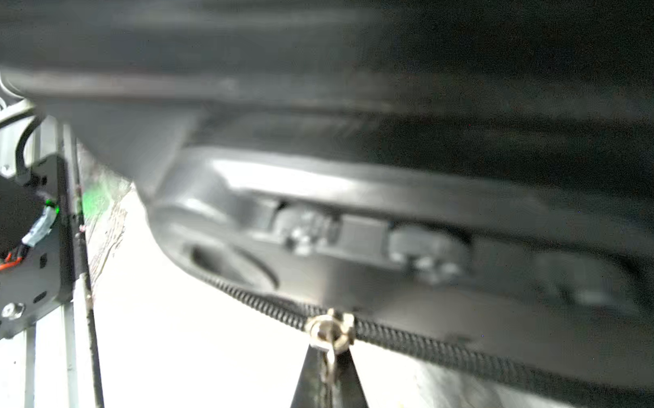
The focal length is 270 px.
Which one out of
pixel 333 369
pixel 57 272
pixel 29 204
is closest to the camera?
pixel 333 369

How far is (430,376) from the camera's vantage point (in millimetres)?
161

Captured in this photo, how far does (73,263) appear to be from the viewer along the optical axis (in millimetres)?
256

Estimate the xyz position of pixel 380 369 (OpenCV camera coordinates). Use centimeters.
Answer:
(3.3, 9.5, 16.8)

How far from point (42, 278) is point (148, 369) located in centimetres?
13.7

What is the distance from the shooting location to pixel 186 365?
7.59 inches

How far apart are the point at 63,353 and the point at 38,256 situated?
0.316 ft

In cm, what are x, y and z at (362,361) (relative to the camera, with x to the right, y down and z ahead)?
(2.3, 9.2, 17.3)

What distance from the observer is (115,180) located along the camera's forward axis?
0.304m

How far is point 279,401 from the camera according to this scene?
0.171m

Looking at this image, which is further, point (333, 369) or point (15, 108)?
point (15, 108)

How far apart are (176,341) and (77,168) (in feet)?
0.848

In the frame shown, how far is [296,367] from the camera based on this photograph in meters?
0.178

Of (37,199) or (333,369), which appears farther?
(37,199)

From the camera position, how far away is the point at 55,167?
317mm

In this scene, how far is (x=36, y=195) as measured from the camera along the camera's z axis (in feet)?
0.944

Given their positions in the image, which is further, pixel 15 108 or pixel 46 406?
pixel 15 108

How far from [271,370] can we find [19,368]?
202 mm

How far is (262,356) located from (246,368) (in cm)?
1.2

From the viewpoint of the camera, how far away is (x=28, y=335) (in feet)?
0.750

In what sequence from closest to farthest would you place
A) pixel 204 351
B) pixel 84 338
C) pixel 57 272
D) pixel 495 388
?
pixel 495 388, pixel 204 351, pixel 84 338, pixel 57 272

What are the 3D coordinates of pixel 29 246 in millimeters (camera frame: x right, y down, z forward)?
(-278, 37, 262)
